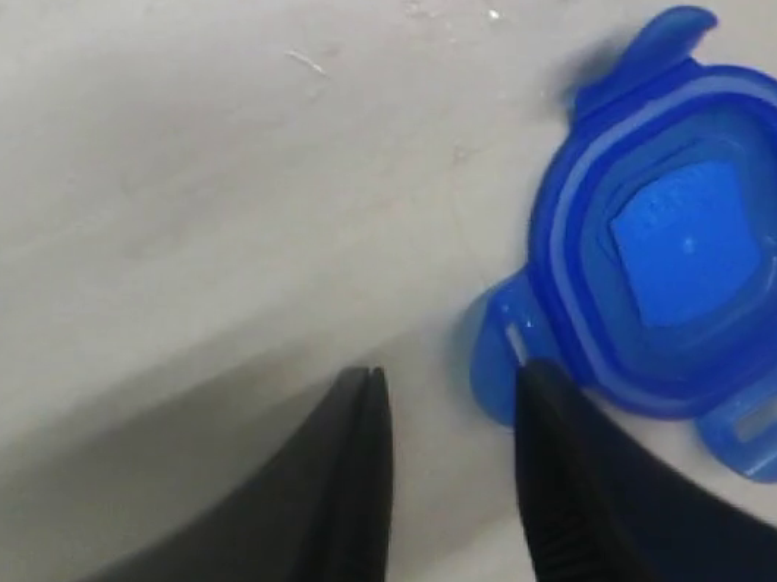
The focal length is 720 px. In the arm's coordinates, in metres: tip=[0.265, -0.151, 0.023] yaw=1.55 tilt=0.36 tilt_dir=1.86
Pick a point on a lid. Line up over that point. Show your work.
Lid: at (683, 241)
Spot straight below the gripper: (387, 356)
Gap right in the picture ≈ 0.070 m
Gap up in the picture ≈ 0.022 m
Picture right, in the arm's axes = (cos(yaw), sin(yaw)) = (cos(1.55), sin(1.55)) = (0.021, 1.000)
Picture up, in the arm's axes = (-sin(yaw), cos(yaw)) = (-1.000, 0.021)
Move = gap right × picture right + gap up × picture up = 0.070 × (0.021, 1.000) + 0.022 × (-1.000, 0.021) = (-0.021, 0.070) m
Goal = tip + move = (0.265, -0.151) + (-0.021, 0.070) = (0.244, -0.081) m
Length of the move = √((-0.021)² + 0.070²) = 0.073 m
Lined up before the move (within 0.02 m)? 0.073 ≥ 0.02, so no
